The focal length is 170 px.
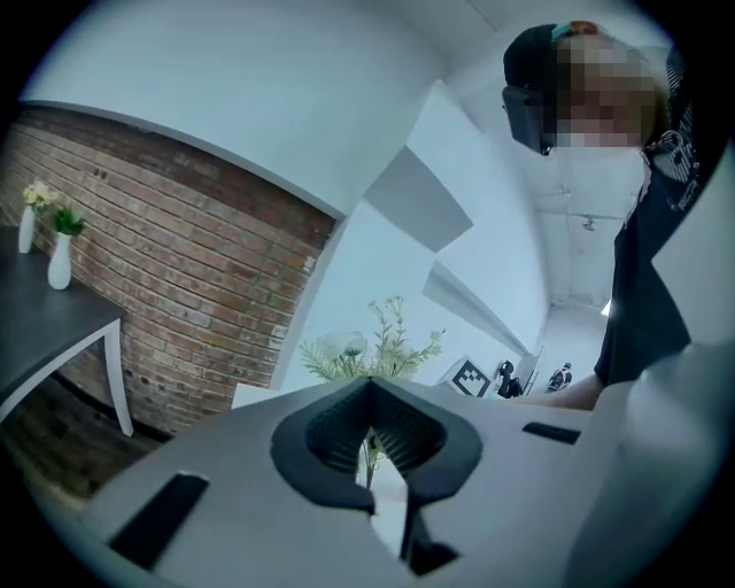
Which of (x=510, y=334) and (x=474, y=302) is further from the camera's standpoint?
(x=510, y=334)

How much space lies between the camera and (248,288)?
1.934ft

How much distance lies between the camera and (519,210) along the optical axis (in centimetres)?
126.9

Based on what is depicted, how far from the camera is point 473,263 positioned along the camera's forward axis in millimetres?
941

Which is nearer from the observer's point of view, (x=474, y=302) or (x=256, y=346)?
(x=256, y=346)

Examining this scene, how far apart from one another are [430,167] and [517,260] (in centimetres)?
156.0

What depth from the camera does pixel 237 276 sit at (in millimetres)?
561

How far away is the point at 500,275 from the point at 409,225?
1062 mm

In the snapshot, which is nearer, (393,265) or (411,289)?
(393,265)

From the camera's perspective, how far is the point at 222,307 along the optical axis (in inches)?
21.67

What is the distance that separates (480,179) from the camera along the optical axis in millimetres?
580

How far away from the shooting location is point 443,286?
1085 millimetres

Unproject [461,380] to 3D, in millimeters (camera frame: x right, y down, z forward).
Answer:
(132, 122, 211)

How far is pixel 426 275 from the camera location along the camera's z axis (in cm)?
72.9

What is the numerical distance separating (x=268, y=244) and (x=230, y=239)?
143mm

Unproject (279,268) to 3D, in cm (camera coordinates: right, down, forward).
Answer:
(-34.0, -10.0, 63.1)

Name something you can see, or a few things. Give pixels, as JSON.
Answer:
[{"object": "brick wall", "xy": [194, 265]}]

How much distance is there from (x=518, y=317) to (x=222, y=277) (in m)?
2.616
